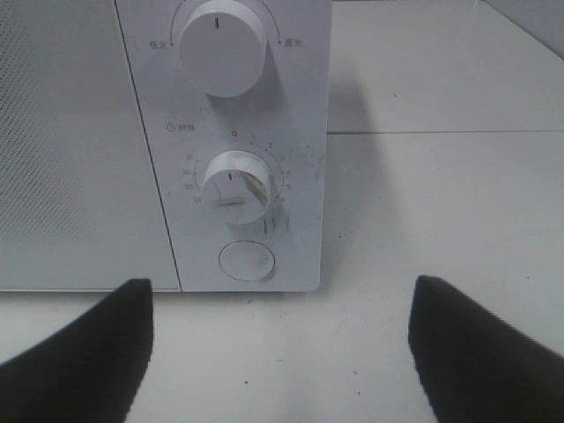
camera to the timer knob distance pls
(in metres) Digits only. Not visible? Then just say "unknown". 0.225
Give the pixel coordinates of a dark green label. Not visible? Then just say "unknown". unknown
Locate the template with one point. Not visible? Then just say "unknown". unknown
